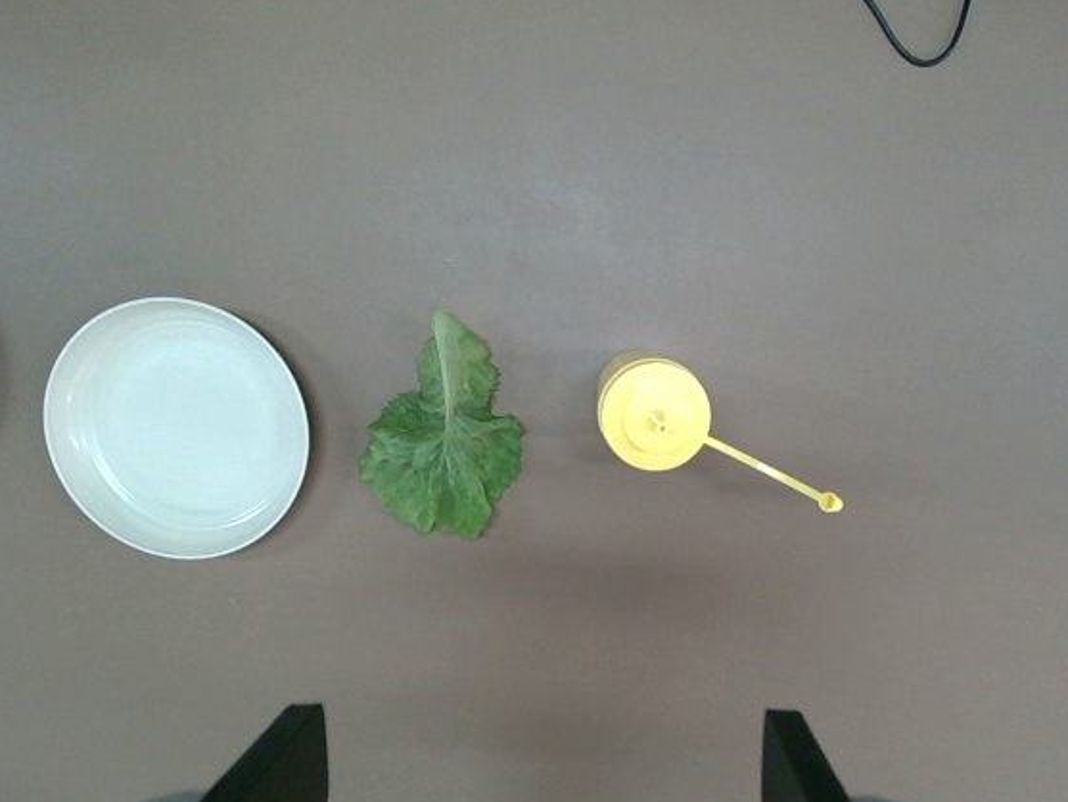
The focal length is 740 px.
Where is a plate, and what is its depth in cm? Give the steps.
Pixel: (171, 407)
Edge pixels: (45, 428), (307, 428)
Apparent size = 307 - 45 = 262 px
Real size: about 19.6 cm
Distance from the camera = focal length * real size / apparent size = 740 * 19.6 / 262 = 55.4 cm
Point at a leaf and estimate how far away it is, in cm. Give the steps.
Pixel: (440, 459)
Edge pixels: (403, 521), (493, 364)
Apparent size = sqrt((493 - 403)^2 + (521 - 364)^2) = 181 px
Real size: about 14.1 cm
Distance from the camera = focal length * real size / apparent size = 740 * 14.1 / 181 = 57.6 cm
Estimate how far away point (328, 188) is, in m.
0.547
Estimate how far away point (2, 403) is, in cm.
57.1
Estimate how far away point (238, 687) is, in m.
0.613
